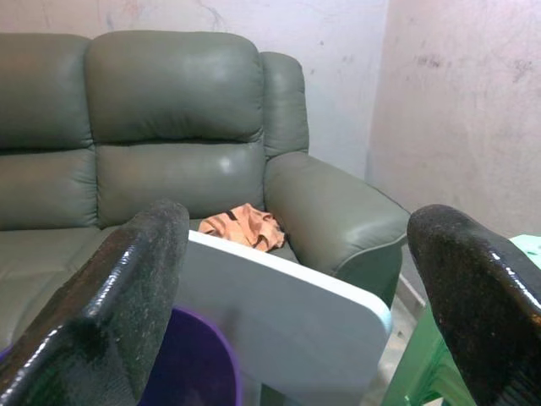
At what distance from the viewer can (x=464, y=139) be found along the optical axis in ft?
3.084

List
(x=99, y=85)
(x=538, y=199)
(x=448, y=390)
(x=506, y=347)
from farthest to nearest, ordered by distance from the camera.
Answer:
1. (x=99, y=85)
2. (x=538, y=199)
3. (x=448, y=390)
4. (x=506, y=347)

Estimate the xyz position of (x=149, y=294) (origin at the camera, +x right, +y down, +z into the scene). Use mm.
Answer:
(-25, 20, 71)

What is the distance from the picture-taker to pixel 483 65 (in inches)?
34.45

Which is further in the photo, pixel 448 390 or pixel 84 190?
pixel 84 190

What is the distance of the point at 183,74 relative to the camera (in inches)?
39.34

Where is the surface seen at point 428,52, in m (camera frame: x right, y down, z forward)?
(0.499, -0.458, 1.072)

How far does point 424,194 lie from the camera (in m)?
1.110

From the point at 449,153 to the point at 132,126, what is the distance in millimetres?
932

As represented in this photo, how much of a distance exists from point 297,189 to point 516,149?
52.6cm

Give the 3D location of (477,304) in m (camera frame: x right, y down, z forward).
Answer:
(0.042, 0.021, 0.068)

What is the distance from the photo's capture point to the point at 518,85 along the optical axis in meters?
0.788

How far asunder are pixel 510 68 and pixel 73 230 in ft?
3.943

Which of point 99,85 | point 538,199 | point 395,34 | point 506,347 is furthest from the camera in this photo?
point 395,34

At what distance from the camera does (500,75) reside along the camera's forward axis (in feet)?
2.729

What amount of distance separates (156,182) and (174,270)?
96.3 centimetres

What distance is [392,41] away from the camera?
1262 millimetres

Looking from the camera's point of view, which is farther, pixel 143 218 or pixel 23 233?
pixel 23 233

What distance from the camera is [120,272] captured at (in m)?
0.063

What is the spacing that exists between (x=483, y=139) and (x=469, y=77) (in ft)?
0.579

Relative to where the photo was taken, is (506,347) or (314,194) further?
(314,194)

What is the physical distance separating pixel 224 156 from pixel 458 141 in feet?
2.222

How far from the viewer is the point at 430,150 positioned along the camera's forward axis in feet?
3.520
